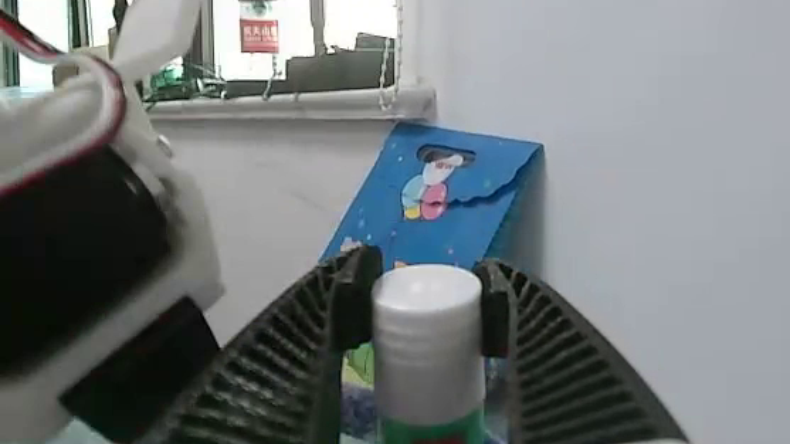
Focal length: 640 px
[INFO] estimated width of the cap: 0.019 meters
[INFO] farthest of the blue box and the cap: the blue box
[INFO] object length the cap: 0.028 meters
